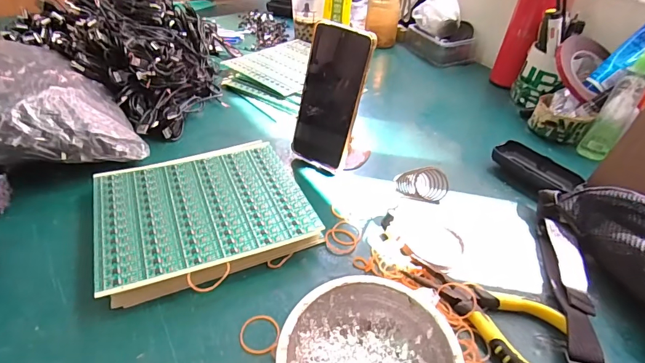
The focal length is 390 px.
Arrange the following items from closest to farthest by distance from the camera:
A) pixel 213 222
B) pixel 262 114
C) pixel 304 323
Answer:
pixel 304 323
pixel 213 222
pixel 262 114

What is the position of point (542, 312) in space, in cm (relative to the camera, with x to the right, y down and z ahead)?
(19.4, 11.5, 34.4)

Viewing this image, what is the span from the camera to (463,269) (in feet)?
1.276

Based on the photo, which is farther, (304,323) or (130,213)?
(130,213)

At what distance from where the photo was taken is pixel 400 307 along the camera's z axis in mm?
318

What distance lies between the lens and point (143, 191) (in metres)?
0.408

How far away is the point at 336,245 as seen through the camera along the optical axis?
0.404 metres

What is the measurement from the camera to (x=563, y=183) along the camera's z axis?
489 millimetres

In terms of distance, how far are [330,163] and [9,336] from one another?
0.353 metres

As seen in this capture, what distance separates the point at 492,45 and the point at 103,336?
791 millimetres

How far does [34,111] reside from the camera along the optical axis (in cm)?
39.6

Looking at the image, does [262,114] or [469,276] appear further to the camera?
[262,114]

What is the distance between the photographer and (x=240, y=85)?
63.6 centimetres

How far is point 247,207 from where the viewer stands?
0.400 m

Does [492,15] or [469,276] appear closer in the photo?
[469,276]

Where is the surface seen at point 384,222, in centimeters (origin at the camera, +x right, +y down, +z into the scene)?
(6.8, 4.5, 42.5)

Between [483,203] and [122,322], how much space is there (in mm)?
395

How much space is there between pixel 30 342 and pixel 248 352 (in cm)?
17.1

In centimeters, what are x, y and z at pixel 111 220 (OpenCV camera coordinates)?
(-20.1, 3.7, 37.2)

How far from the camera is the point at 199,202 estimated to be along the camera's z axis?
402 mm

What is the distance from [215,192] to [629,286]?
414mm

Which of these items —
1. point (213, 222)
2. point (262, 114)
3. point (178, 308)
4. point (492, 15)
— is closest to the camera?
point (178, 308)

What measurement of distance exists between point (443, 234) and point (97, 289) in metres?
0.329
